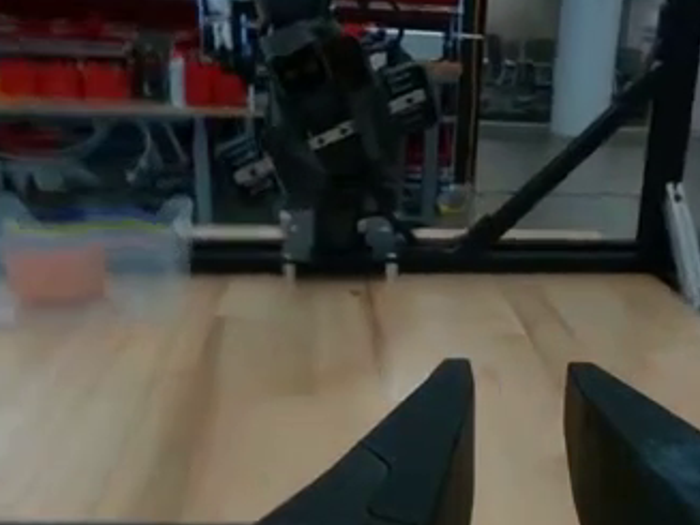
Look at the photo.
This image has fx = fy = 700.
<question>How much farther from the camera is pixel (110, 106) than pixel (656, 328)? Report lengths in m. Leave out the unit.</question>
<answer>2.43</answer>
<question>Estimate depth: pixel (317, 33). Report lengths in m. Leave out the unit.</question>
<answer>0.56</answer>
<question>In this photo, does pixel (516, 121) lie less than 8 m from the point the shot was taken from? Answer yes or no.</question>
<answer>Yes</answer>
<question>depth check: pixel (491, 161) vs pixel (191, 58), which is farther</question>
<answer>pixel (491, 161)</answer>
